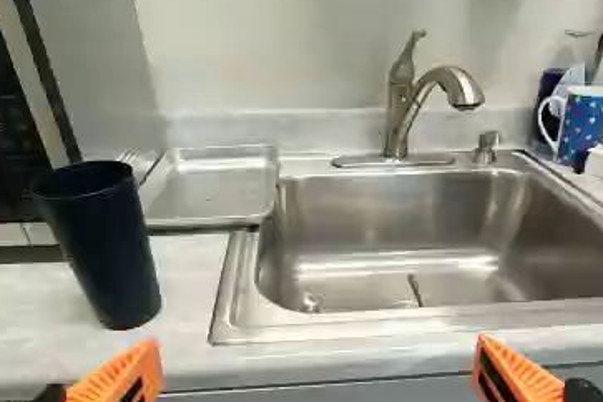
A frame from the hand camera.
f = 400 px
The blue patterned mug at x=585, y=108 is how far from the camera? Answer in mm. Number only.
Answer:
740
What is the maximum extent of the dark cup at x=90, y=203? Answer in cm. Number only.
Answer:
17.8
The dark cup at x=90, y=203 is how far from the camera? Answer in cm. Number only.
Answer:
34.8
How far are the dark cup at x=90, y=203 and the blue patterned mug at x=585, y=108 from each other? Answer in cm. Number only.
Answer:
84.2
